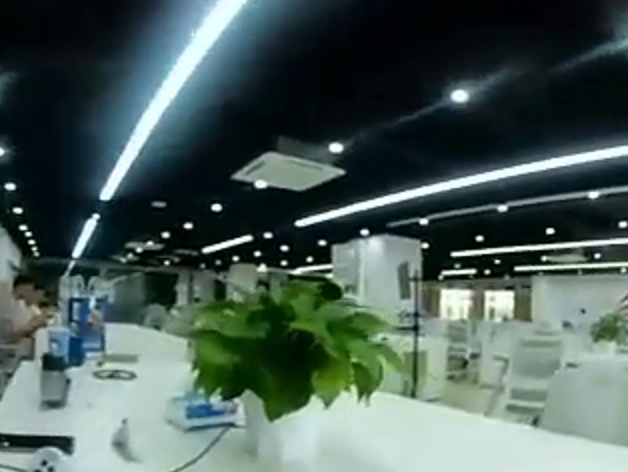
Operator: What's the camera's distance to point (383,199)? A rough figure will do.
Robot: 16 ft
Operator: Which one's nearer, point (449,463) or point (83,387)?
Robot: Point (449,463)
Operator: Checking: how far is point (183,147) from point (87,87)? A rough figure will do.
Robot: 4 ft
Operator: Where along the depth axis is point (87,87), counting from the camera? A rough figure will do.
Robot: 10 ft
